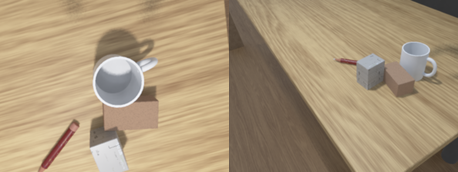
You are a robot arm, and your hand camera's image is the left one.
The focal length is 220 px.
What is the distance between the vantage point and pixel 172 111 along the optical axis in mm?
457

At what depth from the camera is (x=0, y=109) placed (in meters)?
0.421

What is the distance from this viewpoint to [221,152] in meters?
0.486

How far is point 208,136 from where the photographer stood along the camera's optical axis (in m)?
0.475

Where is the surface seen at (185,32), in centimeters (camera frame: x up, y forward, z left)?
(9.7, 43.2, -13.1)

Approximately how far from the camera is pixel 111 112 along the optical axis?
0.394 metres

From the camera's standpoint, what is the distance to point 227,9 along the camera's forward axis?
3.744 ft

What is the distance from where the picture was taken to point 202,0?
0.425 m

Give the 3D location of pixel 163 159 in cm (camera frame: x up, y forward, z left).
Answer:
(-16.0, 47.5, -10.6)

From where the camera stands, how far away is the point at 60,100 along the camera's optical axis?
43.1 cm

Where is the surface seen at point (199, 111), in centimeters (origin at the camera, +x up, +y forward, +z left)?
(-5.3, 46.3, -17.2)

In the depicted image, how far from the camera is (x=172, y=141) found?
470mm
